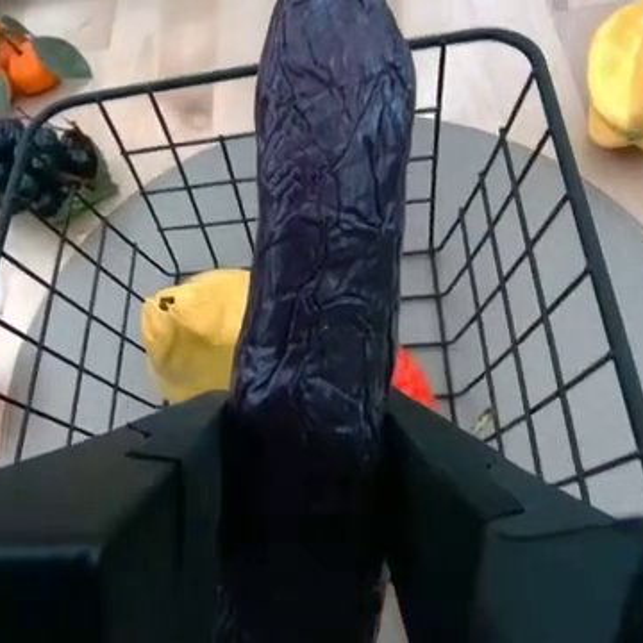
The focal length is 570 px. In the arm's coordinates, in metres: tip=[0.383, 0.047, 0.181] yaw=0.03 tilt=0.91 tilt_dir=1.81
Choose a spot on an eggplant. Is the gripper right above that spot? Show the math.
Eggplant: pixel (320, 233)
Where the gripper would land: (296, 413)
Gap right in the image: about 0.010 m
Gap up in the image: about 0.015 m
Image right, in the arm's axes = (cos(yaw), sin(yaw)) = (cos(0.03), sin(0.03)) = (1.000, 0.030)
Image up, in the arm's axes = (-sin(yaw), cos(yaw)) = (-0.030, 1.000)
Move = gap right * image right + gap up * image up = 0.010 * (1.000, 0.030) + 0.015 * (-0.030, 1.000) = (0.010, 0.015) m
Goal = tip + move = (0.383, 0.047) + (0.010, 0.015) = (0.393, 0.062) m
Distance to move = sqrt(0.010^2 + 0.015^2) = 0.018 m
Lined up (within 0.02 m)? 0.018 < 0.02, so yes
